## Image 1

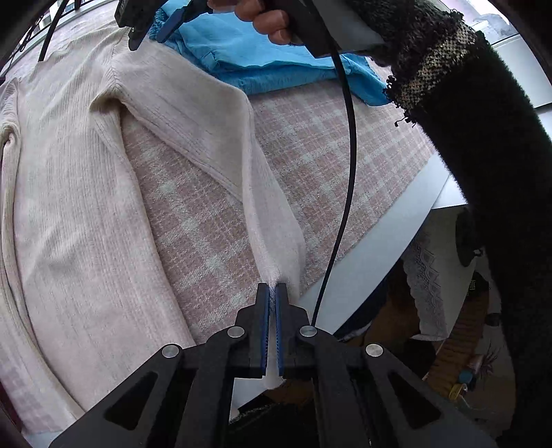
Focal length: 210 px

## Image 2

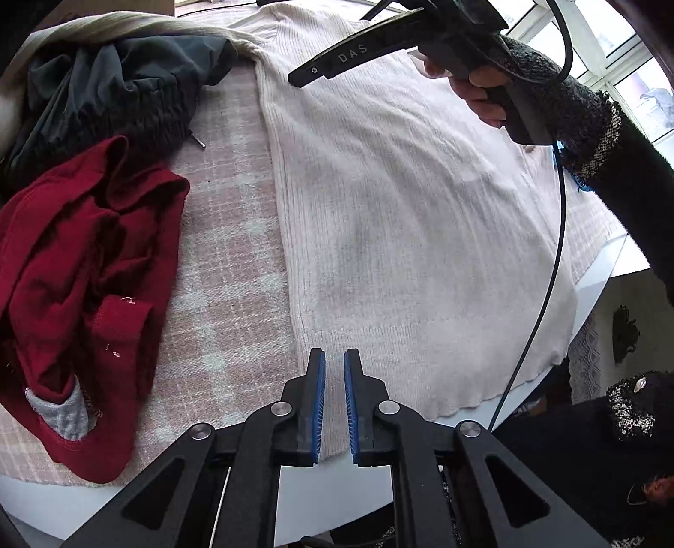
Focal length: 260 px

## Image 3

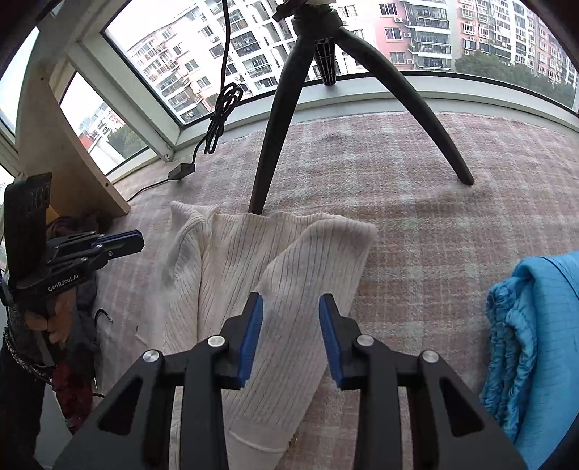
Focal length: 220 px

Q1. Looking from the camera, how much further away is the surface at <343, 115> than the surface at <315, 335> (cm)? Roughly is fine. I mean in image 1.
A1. 18 cm

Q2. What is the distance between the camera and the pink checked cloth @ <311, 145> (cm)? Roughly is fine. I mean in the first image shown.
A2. 23 cm

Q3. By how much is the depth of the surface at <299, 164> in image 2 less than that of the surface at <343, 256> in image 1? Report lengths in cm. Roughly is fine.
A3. 5 cm

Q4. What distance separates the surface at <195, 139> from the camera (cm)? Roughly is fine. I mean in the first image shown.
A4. 17 cm

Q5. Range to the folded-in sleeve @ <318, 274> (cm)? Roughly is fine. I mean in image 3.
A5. 15 cm

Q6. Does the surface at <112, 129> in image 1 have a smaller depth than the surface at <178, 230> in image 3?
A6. yes

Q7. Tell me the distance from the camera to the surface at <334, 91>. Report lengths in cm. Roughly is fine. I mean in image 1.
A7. 26 cm

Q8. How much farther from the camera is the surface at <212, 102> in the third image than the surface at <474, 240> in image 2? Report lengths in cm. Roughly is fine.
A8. 9 cm

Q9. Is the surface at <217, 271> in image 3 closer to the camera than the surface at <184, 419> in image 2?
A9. no

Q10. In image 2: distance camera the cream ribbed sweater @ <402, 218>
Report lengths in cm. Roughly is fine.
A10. 19 cm

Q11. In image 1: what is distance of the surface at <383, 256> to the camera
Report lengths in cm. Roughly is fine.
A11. 25 cm

